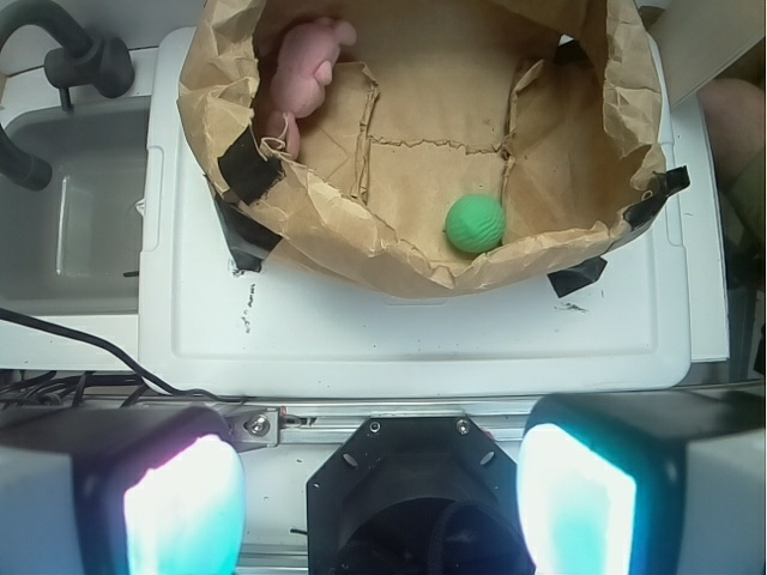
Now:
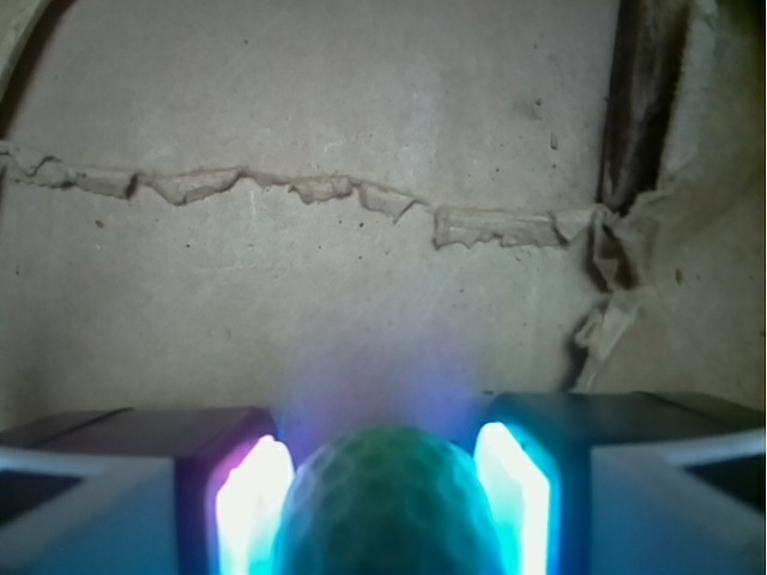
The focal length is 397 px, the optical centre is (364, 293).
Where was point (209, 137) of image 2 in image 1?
[415, 132]
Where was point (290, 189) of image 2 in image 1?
[433, 143]
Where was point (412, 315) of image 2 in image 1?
[461, 168]
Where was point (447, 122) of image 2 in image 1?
[467, 126]
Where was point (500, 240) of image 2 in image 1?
[480, 151]
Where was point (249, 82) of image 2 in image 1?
[423, 120]
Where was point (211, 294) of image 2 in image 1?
[418, 165]
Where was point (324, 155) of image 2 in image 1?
[440, 135]
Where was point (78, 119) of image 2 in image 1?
[385, 129]
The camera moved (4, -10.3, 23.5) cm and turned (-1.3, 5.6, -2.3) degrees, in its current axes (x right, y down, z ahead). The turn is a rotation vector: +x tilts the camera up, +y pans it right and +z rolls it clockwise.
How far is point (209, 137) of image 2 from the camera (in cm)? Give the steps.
In image 1: (415, 132)
Lens distortion: small
Without the rotation = (415, 132) rotated by (1.3, -5.6, 2.3) degrees = (383, 124)
Disparity in x = 383 - 209 = 174 px
Pixels from centre = 383 - 364 = 19 px
Depth = (focal length * move right - pixels from centre * move ahead) / disparity = (397 * 4 - 19 * 23.5) / 174 = (1588 - 446.5) / 174 = 1141.5 / 174 = 6.6 cm
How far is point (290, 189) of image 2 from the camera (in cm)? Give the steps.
In image 1: (433, 143)
Lens distortion: small
Without the rotation = (433, 143) rotated by (1.3, -5.6, 2.3) degrees = (400, 137)
Disparity in x = 400 - 290 = 110 px
Pixels from centre = 400 - 364 = 36 px
Depth = (focal length * move right - pixels from centre * move ahead) / disparity = (397 * 4 - 36 * 23.5) / 110 = (1588 - 846) / 110 = 742 / 110 = 6.7 cm
